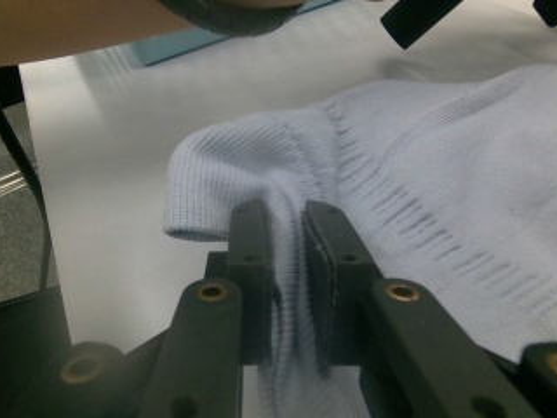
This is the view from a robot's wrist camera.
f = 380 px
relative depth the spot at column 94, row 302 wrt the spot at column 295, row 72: -8.9cm
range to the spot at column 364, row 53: 24.3cm
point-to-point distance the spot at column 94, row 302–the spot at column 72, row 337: 1.5cm
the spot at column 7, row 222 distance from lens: 109.0cm
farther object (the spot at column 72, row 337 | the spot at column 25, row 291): the spot at column 25, row 291
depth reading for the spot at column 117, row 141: 20.3cm
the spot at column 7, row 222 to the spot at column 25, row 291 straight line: 28.1cm
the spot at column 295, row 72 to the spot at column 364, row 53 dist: 4.7cm
